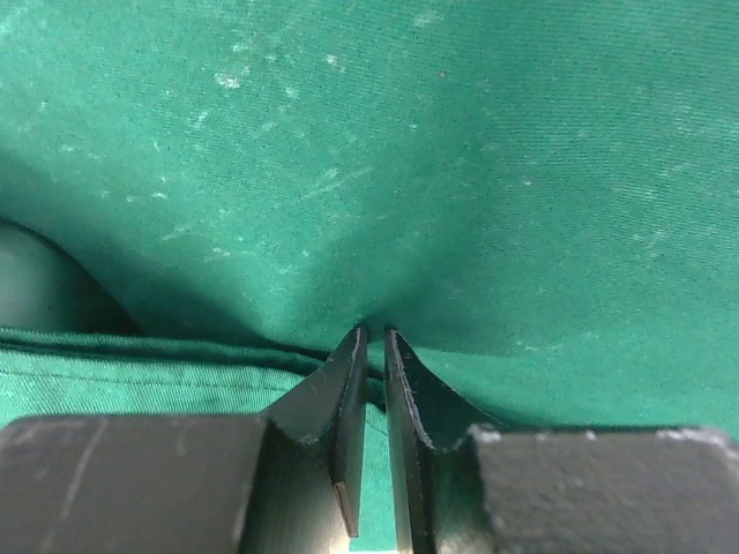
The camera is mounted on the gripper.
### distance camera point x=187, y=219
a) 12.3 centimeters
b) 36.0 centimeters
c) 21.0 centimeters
a) 12.3 centimeters

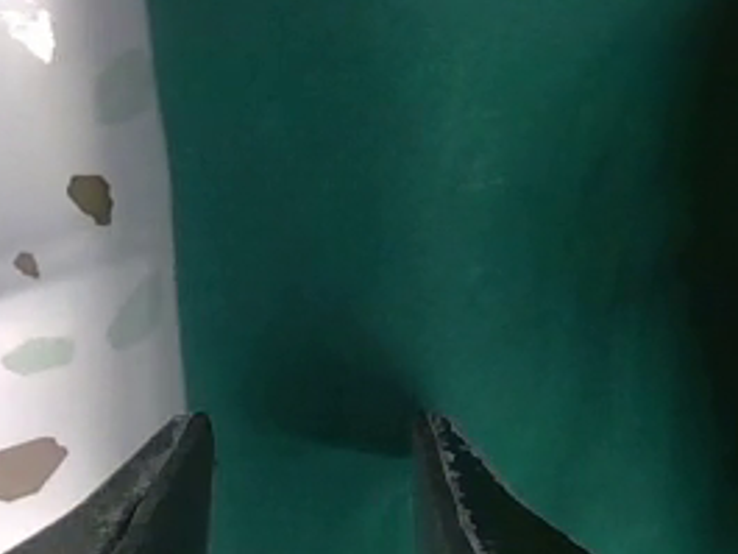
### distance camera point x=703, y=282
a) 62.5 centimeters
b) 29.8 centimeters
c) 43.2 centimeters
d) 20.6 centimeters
d) 20.6 centimeters

